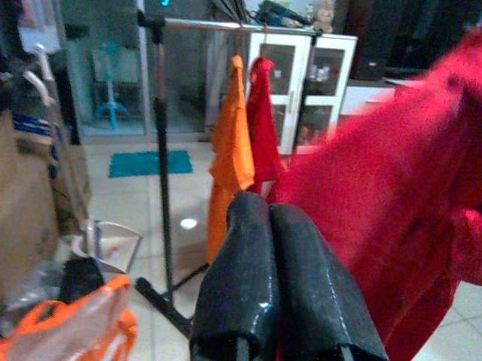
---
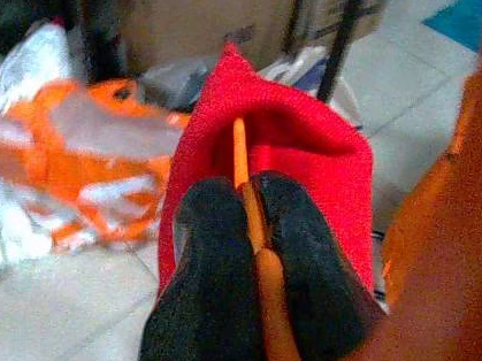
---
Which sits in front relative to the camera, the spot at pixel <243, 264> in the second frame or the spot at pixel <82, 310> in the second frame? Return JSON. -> {"result": "spot at pixel <243, 264> in the second frame"}
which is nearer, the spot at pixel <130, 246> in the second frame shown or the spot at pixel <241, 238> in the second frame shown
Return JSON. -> {"result": "spot at pixel <241, 238> in the second frame shown"}
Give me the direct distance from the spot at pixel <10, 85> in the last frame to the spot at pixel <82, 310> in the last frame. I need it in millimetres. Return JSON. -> {"result_mm": 508}
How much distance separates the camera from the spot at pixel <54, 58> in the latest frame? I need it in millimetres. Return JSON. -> {"result_mm": 973}
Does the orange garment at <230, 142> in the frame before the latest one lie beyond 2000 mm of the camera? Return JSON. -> {"result": false}
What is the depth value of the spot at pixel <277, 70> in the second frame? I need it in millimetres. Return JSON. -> {"result_mm": 1138}
